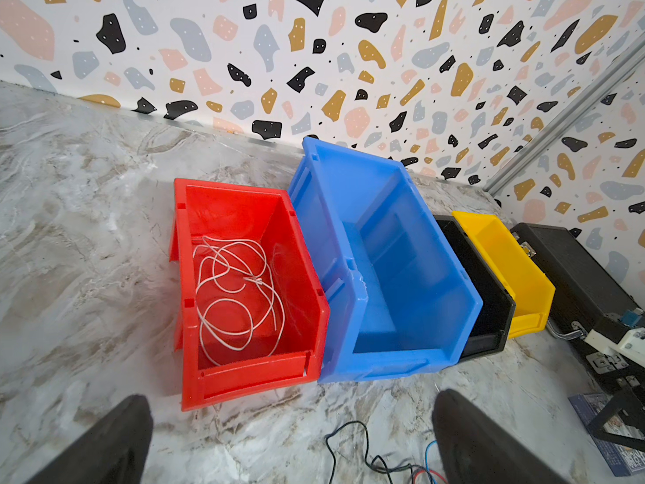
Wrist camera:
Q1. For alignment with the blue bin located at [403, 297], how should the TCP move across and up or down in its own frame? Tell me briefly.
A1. Move 0.14 metres to the right and 0.14 metres down.

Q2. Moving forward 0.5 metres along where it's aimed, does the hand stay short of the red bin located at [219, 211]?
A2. no

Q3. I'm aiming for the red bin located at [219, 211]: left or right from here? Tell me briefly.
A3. Left.

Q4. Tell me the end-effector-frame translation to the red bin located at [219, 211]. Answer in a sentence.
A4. Go 0.08 metres to the left, 0.03 metres down and 0.23 metres forward.

